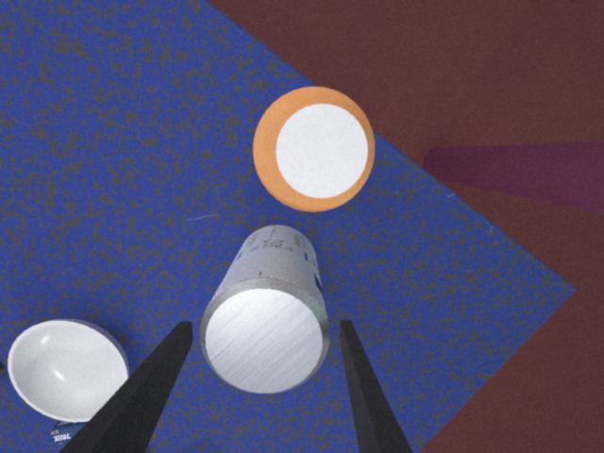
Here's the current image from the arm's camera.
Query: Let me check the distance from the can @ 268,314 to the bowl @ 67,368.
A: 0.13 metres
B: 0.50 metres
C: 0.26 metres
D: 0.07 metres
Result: C
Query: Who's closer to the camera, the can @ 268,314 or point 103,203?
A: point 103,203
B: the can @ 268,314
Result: B
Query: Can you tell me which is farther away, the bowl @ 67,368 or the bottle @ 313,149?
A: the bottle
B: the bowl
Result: B
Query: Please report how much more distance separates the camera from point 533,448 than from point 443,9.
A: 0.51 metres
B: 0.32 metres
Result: B
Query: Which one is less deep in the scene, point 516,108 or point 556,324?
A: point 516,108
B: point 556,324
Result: A
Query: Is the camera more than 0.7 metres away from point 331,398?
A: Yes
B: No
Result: B
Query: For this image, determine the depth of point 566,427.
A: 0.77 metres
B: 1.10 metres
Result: B
